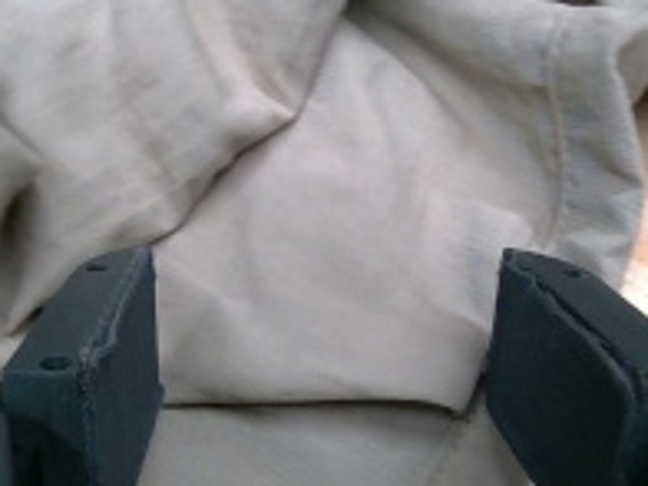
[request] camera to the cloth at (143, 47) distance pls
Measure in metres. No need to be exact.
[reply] approx. 0.12 m
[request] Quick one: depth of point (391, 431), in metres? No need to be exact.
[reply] approx. 0.10 m
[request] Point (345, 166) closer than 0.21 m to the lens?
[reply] yes
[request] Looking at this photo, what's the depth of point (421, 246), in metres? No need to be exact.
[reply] approx. 0.11 m
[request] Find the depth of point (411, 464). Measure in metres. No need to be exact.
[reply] approx. 0.10 m
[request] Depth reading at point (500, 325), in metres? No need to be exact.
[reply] approx. 0.09 m
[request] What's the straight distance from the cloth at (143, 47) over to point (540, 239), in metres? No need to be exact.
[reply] approx. 0.07 m
